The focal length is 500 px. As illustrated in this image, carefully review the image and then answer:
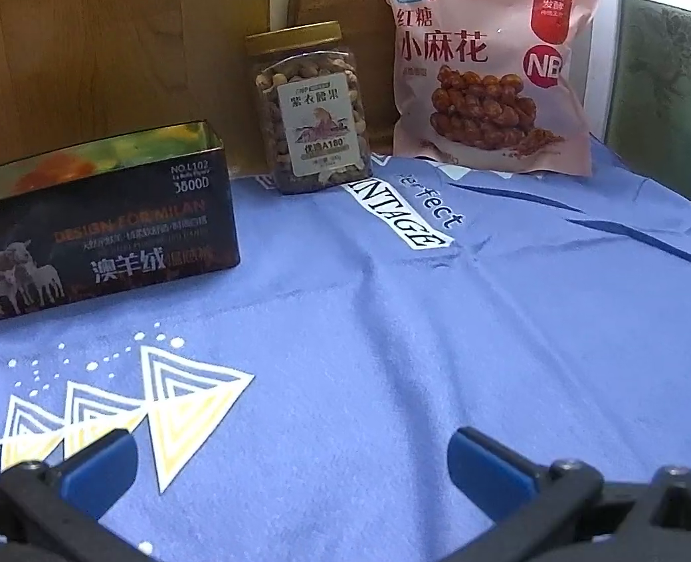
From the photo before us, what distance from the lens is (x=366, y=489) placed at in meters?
0.190

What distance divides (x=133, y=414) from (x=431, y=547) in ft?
0.496

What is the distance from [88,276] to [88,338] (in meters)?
0.054

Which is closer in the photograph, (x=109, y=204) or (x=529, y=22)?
(x=109, y=204)

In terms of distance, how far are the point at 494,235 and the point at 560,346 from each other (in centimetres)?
12.3

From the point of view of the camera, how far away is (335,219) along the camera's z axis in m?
0.388

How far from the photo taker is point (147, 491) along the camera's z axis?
0.601 ft

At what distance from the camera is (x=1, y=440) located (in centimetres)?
19.4

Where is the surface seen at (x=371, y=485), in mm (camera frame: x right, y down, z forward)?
(12, 84, 192)

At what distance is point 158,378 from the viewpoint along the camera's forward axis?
240 millimetres

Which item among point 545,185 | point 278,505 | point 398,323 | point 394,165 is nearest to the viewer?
point 278,505

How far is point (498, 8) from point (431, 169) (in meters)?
0.181

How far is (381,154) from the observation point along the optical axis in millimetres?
556

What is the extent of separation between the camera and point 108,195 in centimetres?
27.8

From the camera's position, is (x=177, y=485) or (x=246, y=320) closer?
(x=177, y=485)

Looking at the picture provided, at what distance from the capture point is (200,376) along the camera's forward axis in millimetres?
242

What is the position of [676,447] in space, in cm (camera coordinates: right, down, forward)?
(17.3, 8.0, 20.3)

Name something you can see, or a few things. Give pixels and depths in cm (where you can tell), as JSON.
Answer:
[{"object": "blue cloth", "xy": [387, 340], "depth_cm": 26.3}, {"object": "clear nut jar", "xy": [311, 108]}, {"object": "pink snack bag", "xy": [490, 67], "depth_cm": 43.4}, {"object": "open black box", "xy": [94, 223], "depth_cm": 28.3}]
